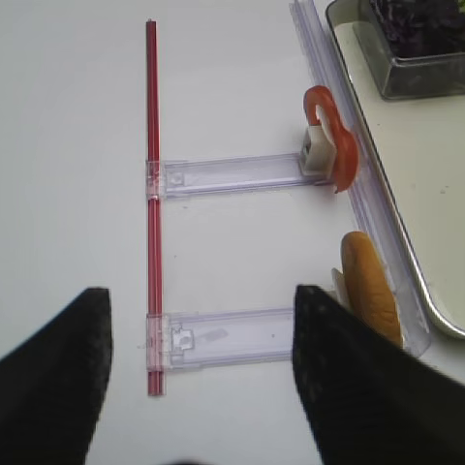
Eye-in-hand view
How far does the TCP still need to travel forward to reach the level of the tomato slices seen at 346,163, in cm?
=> about 23.3 centimetres
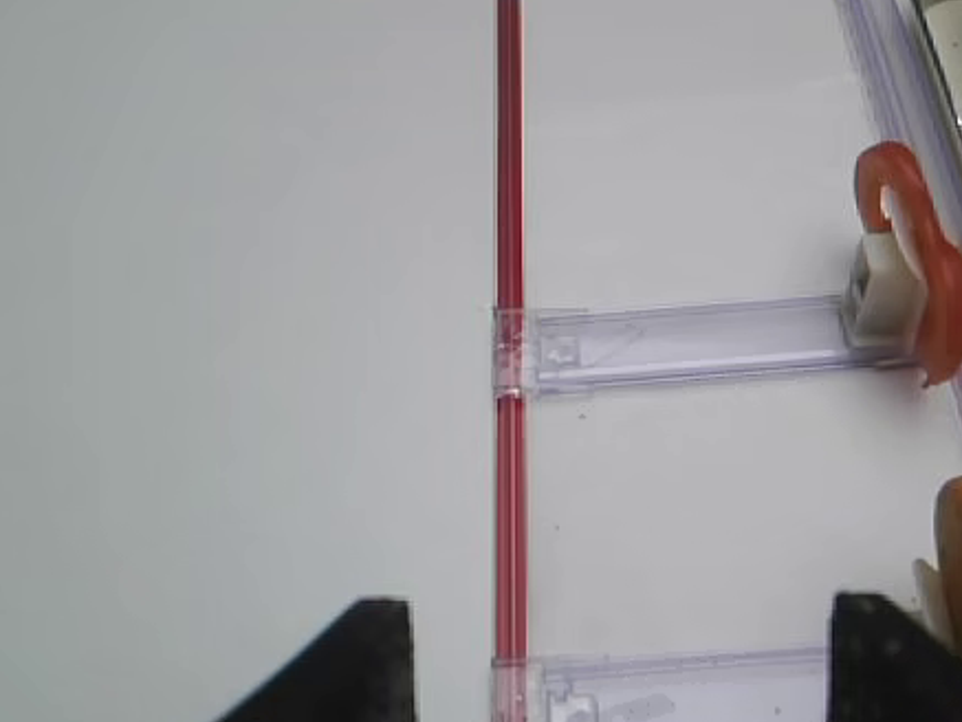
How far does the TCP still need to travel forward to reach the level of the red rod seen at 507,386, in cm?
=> about 27.6 centimetres
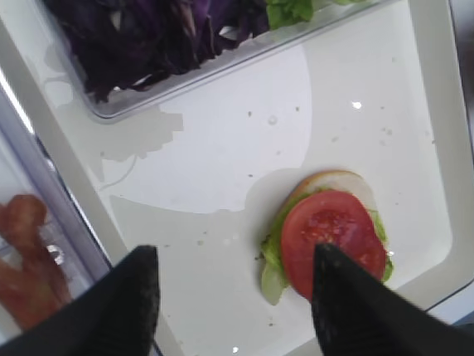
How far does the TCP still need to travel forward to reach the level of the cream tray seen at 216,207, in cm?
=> about 13.5 centimetres
